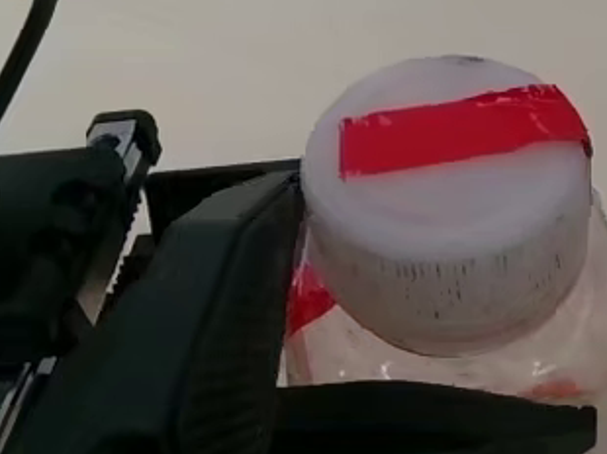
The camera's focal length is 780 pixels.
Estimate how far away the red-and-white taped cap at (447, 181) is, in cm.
10.8
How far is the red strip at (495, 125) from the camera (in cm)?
10.5
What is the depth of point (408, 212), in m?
0.10
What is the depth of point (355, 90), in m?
0.11
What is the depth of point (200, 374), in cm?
6.3
